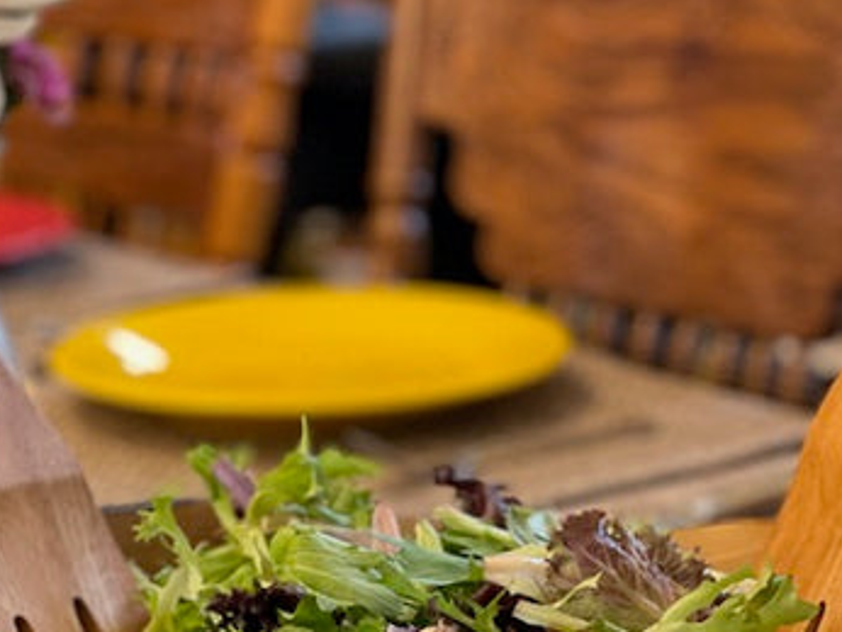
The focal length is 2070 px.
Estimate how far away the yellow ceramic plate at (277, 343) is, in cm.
134.8
